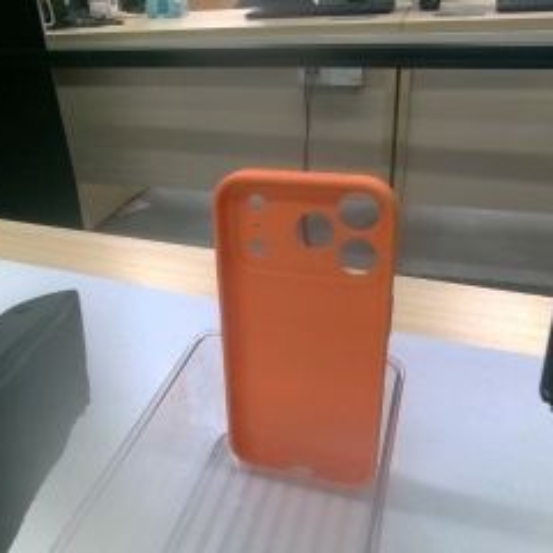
The orange phone case width in inches?
It measures about 2.9 inches.

what depth is the orange phone case at
(in inches)
The depth is 8.3 inches.

